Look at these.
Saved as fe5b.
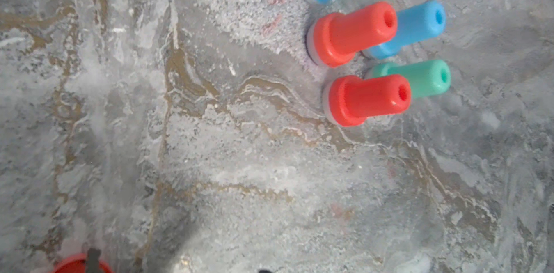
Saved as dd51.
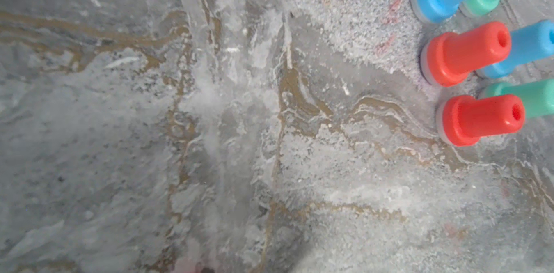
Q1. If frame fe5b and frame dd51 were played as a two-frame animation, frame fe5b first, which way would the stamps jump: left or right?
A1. right

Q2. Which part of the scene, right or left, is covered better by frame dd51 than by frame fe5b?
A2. left

